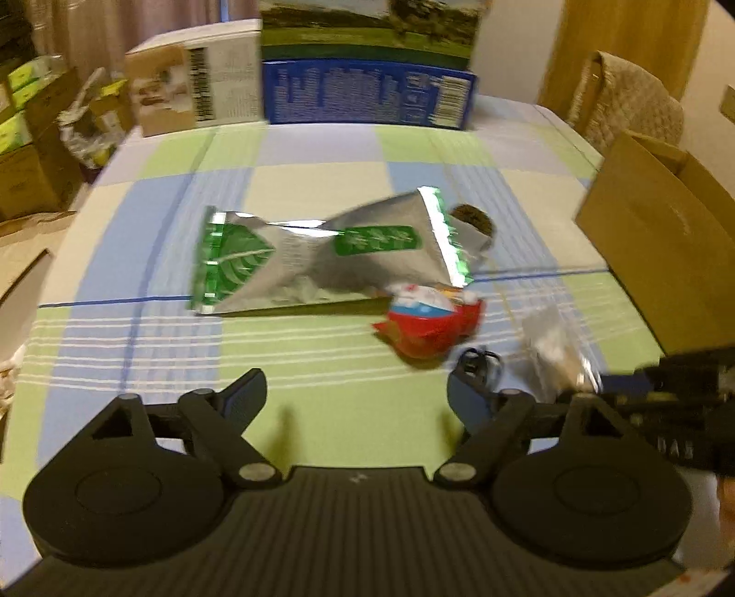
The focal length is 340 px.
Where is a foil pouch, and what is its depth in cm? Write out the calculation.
Pixel: (251, 262)
Opposite edges: (335, 216), (343, 300)
Span in pixels = √((343 − 335)² + (300 − 216)²) = 84 px
Actual span ≈ 5.9 cm
Depth = focal length × actual span / span in pixels = 340 × 5.9 / 84 = 23.9 cm
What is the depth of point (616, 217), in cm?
27.2
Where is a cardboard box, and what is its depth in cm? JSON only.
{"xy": [192, 77], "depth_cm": 33.7}
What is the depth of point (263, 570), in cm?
3.6
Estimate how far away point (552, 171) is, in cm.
40.6
